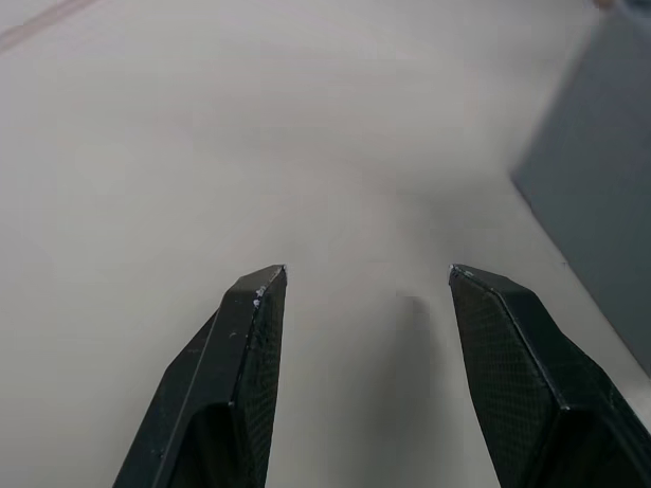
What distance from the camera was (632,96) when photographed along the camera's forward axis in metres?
0.090

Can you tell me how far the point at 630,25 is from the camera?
8.9 centimetres

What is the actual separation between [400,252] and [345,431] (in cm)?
5.0

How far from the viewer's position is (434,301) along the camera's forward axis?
0.109 metres

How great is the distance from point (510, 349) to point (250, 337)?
4.1cm

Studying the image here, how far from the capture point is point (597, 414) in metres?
0.053

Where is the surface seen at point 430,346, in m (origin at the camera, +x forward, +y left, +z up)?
(0.101, -0.026, -0.025)

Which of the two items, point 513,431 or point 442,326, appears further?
point 442,326

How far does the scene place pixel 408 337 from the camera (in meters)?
0.102

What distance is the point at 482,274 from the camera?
85 mm

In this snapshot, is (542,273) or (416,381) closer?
(416,381)

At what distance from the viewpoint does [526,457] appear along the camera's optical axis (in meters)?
0.061

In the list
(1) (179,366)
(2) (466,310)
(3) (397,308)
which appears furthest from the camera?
(3) (397,308)

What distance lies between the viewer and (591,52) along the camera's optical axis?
0.322 feet

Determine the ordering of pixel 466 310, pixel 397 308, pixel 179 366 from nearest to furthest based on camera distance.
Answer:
pixel 179 366 → pixel 466 310 → pixel 397 308

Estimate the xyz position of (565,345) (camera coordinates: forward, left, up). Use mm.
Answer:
(62, -36, -15)

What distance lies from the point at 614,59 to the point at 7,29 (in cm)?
22.7

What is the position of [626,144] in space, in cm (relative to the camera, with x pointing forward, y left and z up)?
(9.4, -6.9, 2.3)

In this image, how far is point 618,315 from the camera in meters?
0.108

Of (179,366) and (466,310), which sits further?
(466,310)

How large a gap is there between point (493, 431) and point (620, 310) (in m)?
0.060

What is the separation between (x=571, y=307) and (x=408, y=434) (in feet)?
0.201
